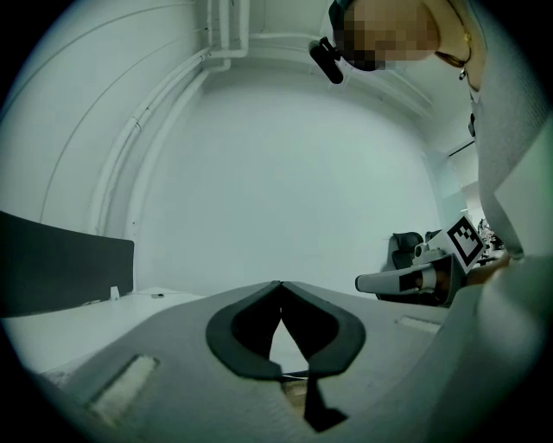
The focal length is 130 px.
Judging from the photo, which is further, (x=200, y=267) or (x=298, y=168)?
(x=298, y=168)

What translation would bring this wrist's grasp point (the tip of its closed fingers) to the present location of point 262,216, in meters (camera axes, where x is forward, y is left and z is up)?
(0.667, 0.100, 0.071)

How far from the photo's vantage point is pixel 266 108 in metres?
0.986

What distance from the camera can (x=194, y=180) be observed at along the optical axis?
77.4cm

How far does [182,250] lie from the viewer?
0.676 m

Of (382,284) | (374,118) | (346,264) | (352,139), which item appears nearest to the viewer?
(382,284)

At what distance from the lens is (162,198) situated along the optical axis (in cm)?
71.8

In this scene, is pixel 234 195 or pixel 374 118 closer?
pixel 234 195

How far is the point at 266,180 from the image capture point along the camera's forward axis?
829mm

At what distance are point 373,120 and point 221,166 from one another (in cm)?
187.5

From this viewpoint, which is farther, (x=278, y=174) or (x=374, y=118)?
(x=374, y=118)

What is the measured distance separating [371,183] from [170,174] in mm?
1577

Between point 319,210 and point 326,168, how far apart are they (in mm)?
347

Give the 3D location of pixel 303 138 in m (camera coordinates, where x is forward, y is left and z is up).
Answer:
(0.947, -0.212, 0.663)

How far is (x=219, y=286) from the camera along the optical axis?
0.658 meters

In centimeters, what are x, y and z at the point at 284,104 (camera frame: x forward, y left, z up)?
(102.9, -7.0, 112.9)

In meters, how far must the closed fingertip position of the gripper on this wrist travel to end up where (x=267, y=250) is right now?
0.644

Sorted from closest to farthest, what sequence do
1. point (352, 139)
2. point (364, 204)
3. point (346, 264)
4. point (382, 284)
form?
1. point (382, 284)
2. point (346, 264)
3. point (364, 204)
4. point (352, 139)

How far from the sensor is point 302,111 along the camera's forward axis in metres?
1.031

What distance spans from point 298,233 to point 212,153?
0.823 meters

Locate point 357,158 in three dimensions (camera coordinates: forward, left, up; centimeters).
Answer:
(97.6, -69.6, 53.2)

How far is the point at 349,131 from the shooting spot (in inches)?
41.27

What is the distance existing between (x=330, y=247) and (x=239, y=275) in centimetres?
57.5

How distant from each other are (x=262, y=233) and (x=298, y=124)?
97.6cm

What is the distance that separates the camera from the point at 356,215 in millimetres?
857

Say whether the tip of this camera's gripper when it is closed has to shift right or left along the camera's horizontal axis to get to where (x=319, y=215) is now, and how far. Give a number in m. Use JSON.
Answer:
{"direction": "right", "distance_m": 0.263}

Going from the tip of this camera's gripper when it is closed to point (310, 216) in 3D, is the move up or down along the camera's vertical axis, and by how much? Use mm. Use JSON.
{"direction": "up", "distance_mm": 72}
